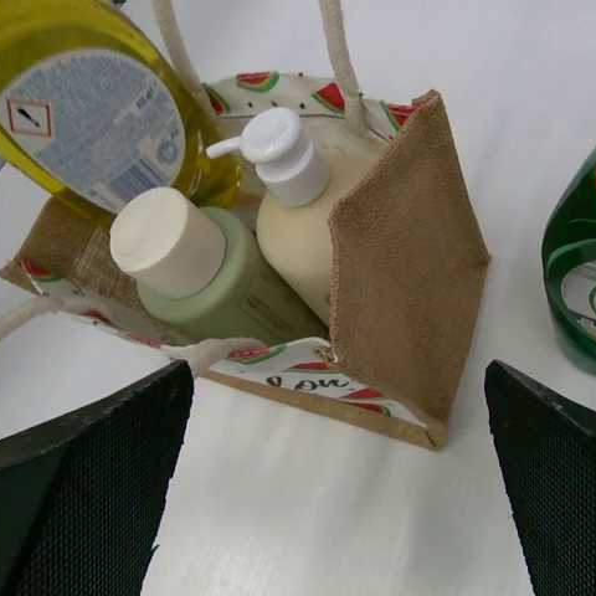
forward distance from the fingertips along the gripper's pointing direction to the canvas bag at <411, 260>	0.104 m
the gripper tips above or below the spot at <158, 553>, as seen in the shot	above
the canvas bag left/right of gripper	right
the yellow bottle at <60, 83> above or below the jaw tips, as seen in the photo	above
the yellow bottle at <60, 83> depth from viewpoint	0.226 m
